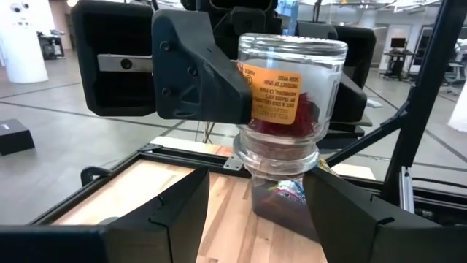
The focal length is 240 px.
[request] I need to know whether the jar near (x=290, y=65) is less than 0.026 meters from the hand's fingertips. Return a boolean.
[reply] false
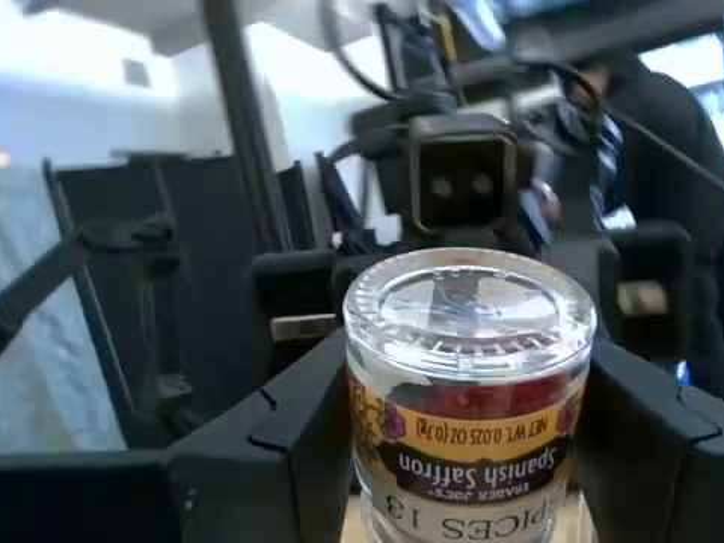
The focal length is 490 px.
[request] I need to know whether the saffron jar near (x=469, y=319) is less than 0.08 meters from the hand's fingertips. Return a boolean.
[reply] true
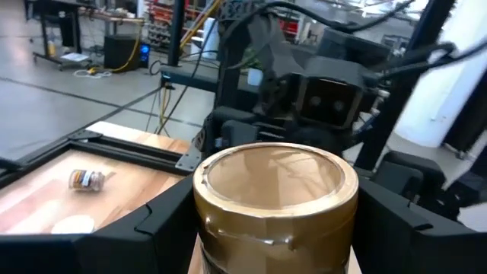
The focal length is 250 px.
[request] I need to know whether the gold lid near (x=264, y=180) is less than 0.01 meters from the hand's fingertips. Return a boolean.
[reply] false
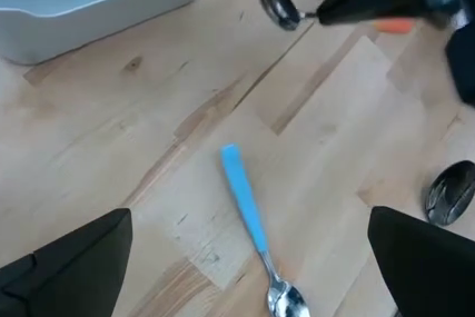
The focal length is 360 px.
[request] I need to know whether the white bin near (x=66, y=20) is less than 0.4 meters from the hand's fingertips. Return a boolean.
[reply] true
